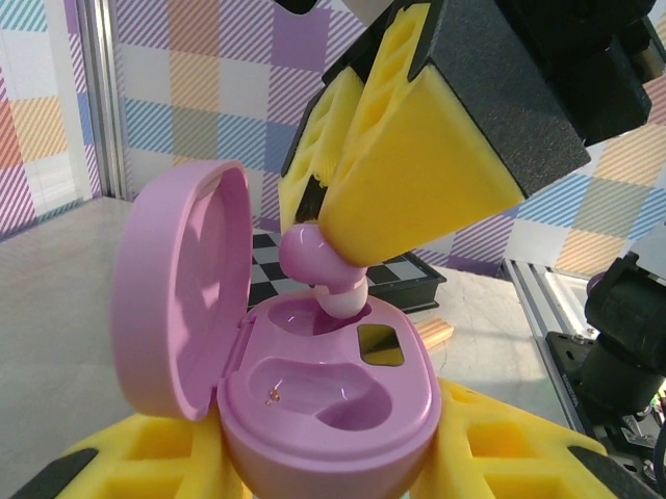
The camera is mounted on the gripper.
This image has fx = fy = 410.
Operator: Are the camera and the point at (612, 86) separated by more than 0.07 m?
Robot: Yes
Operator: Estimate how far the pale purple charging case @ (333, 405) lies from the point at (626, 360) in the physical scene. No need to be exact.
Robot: 0.41 m
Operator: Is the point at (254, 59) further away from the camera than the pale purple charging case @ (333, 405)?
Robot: Yes
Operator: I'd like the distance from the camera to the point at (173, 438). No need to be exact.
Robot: 0.07 m
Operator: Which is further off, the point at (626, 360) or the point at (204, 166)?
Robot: The point at (626, 360)
